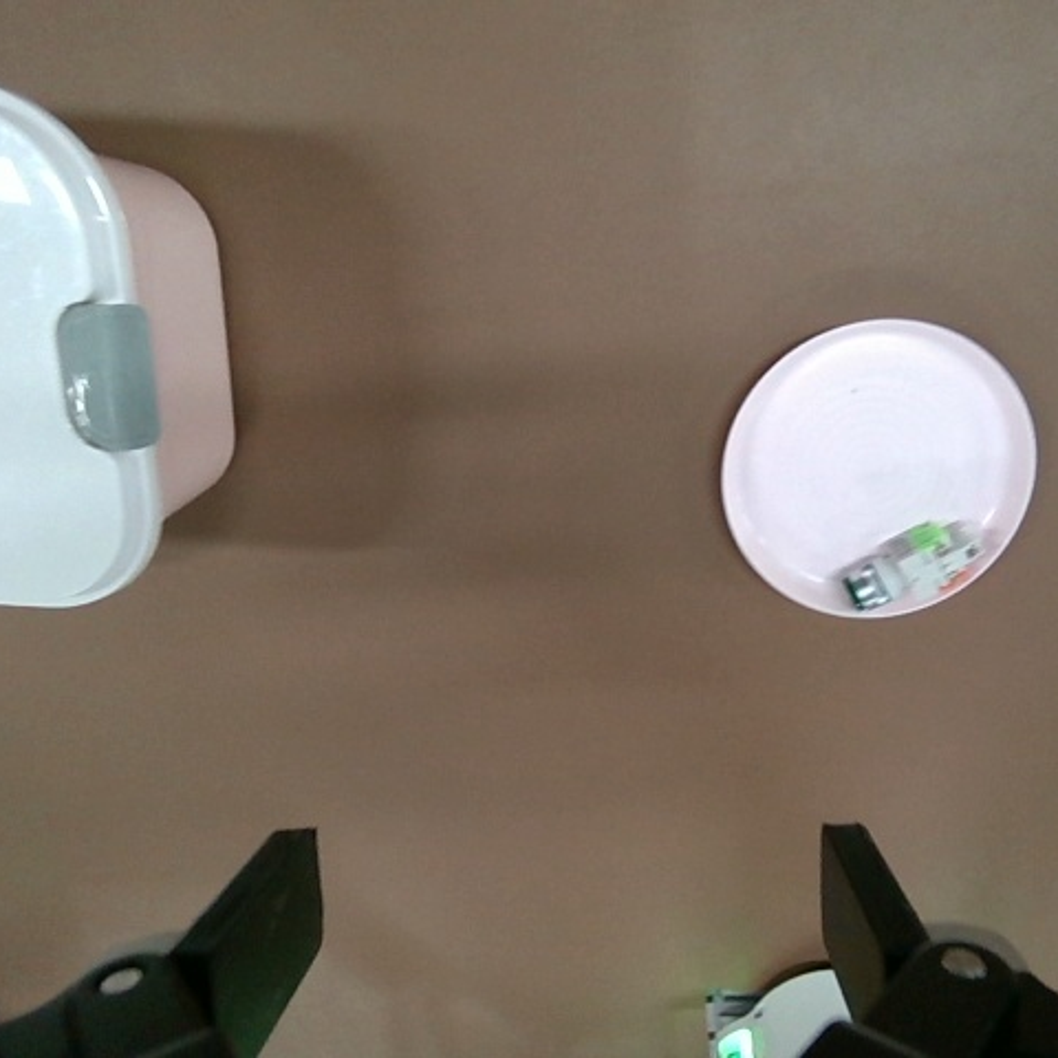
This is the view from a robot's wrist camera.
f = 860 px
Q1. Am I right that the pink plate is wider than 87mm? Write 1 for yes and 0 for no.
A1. 1

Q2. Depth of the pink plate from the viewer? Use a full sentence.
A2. Looking through the camera, the pink plate is about 515mm away.

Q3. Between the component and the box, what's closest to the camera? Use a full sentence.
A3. Between the component and the box, the one closer to the camera is the box.

